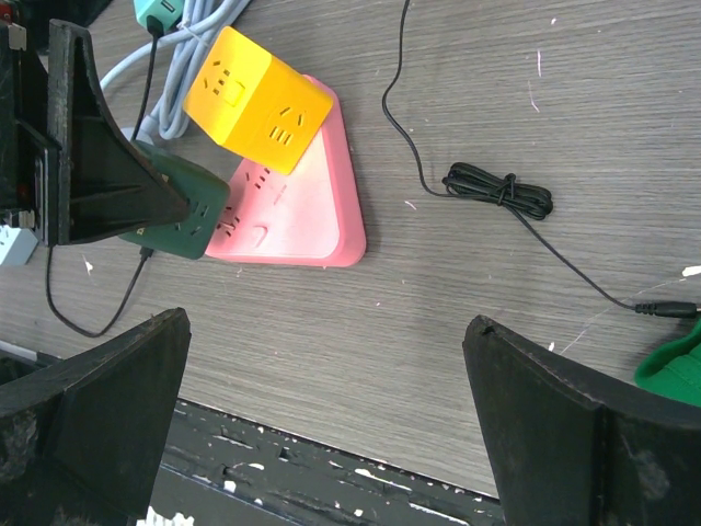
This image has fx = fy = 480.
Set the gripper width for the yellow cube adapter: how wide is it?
Around 0.057 m
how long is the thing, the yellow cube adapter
Around 0.080 m
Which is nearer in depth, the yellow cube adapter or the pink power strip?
The yellow cube adapter
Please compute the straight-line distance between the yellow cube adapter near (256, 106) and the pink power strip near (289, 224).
Around 0.077 m
